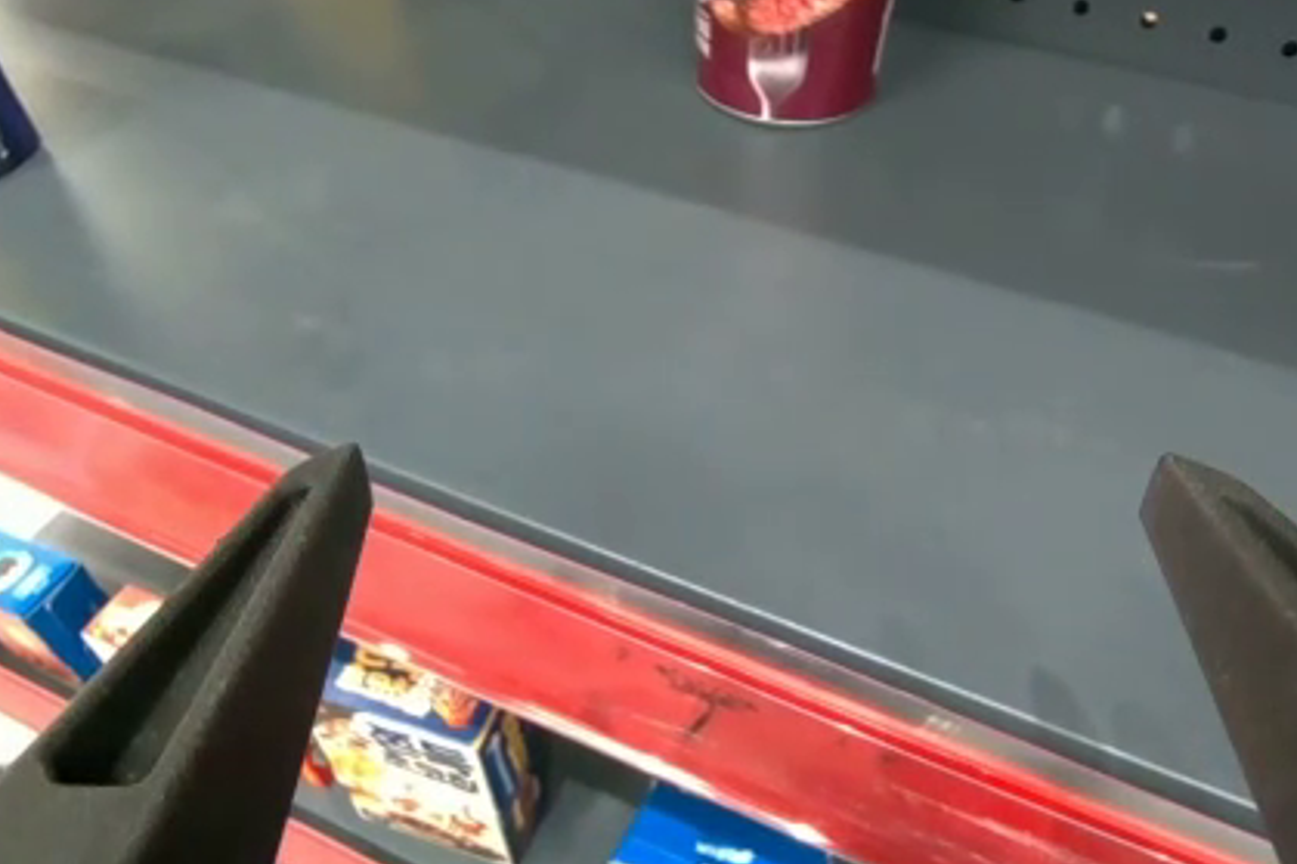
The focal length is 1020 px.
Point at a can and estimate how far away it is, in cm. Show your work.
Location: (790, 7)
Endpoints: (698, 40), (883, 40)
Apparent span = 883 - 698 = 185 px
Actual span ≈ 6.9 cm
Distance from the camera = focal length · actual span / apparent span = 1020 · 6.9 / 185 = 38.0 cm
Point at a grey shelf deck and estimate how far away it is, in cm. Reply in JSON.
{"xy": [809, 363], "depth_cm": 30.9}
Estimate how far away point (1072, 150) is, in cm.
38.5
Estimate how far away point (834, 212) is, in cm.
35.4
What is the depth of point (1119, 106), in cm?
40.4
